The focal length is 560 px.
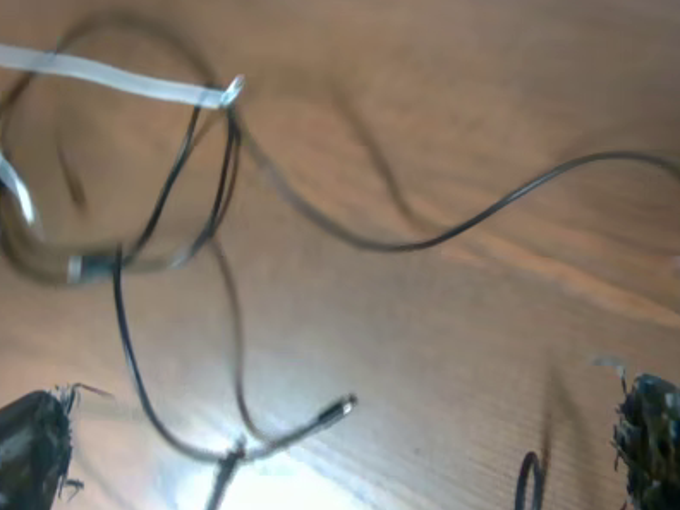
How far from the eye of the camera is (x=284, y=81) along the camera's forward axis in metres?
0.436

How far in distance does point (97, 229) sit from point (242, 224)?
0.410ft

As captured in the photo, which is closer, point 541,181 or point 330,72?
point 541,181

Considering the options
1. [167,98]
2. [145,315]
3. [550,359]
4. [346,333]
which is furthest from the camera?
[167,98]

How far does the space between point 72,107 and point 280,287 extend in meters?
0.249

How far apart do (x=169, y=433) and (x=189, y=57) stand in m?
0.299

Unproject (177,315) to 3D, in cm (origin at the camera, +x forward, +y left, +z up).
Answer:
(41.9, 12.3, -4.5)

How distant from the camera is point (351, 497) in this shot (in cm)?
37.5

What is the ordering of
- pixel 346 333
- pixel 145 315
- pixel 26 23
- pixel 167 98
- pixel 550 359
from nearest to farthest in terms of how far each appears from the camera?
pixel 550 359 < pixel 346 333 < pixel 145 315 < pixel 167 98 < pixel 26 23

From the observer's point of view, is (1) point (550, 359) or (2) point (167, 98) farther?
(2) point (167, 98)

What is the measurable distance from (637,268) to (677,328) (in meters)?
0.043

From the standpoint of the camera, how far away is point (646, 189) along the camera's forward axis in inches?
14.69

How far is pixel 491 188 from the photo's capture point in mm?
392

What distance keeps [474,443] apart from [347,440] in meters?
0.083

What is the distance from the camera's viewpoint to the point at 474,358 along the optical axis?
0.375 m

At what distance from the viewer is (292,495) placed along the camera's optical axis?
15.03 inches

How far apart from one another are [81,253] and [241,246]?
136 millimetres

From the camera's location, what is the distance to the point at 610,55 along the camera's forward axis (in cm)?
39.3

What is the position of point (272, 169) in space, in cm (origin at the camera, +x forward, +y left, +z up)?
(42.5, 5.3, 6.6)

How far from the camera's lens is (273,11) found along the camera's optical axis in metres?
0.449

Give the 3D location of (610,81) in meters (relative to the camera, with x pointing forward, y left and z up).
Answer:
(0.390, -0.190, 0.122)

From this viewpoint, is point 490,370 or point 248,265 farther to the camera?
point 248,265

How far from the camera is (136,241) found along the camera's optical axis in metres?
0.436
